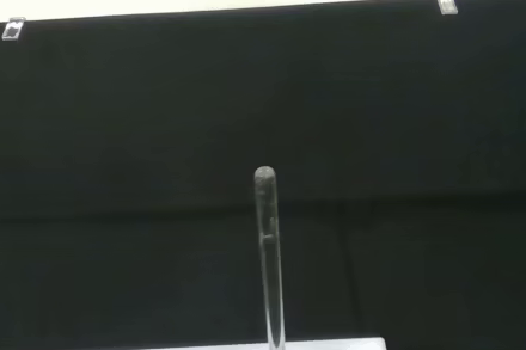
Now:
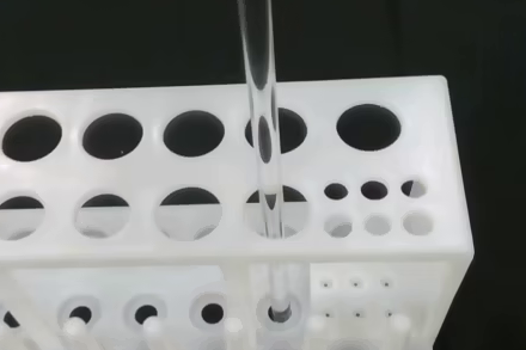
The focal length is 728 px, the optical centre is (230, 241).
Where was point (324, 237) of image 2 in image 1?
out of view
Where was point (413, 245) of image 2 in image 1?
out of view
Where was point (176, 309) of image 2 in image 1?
out of view
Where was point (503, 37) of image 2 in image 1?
[429, 292]
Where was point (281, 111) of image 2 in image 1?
out of view
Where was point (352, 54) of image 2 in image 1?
[326, 305]
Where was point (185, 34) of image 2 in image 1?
[210, 291]
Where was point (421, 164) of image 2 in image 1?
out of view
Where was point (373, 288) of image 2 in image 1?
out of view
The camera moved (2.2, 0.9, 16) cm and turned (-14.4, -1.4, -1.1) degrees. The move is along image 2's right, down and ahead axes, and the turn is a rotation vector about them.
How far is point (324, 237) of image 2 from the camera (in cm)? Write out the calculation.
Match in image 1: out of view, so can't triangulate
Depth ≈ 22.8 cm
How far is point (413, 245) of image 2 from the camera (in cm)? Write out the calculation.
Match in image 1: out of view, so can't triangulate
Depth ≈ 22.4 cm
